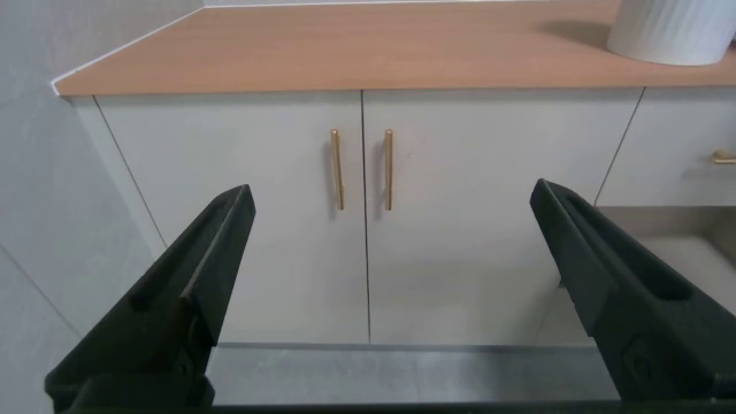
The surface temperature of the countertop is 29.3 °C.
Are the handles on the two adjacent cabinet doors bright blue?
No, they are gold-coloured.
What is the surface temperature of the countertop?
29.3 °C
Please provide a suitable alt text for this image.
Two closed white cabinet doors beneath a wood-coloured countertop are seen between a pair of black gripper fingers.
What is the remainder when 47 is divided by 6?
The remainder when 47 is divided by 6 is 5.
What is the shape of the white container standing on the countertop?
The container is round, with a roughly cylindrical body.
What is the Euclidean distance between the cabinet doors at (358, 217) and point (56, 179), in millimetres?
457 millimeters
